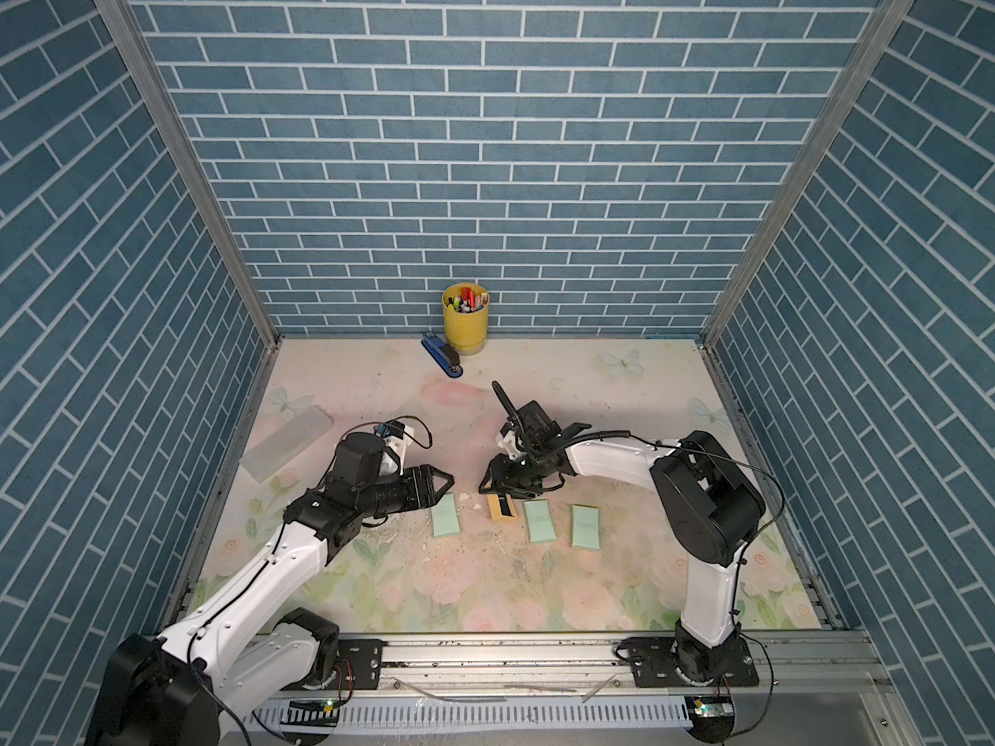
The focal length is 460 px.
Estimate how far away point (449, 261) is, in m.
1.09
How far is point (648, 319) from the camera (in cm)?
124.1
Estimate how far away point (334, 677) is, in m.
0.73
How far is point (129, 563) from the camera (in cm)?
74.8
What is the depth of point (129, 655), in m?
0.41
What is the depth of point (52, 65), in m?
0.62
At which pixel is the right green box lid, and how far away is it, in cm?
(585, 519), 89.1 cm
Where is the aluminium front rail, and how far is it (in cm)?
(435, 692), 73.4 cm
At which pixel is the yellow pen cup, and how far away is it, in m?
(466, 305), 1.146 m
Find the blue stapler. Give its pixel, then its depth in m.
(446, 357), 1.134 m
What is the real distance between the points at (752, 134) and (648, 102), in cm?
22.5
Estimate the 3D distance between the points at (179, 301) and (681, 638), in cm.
104.7
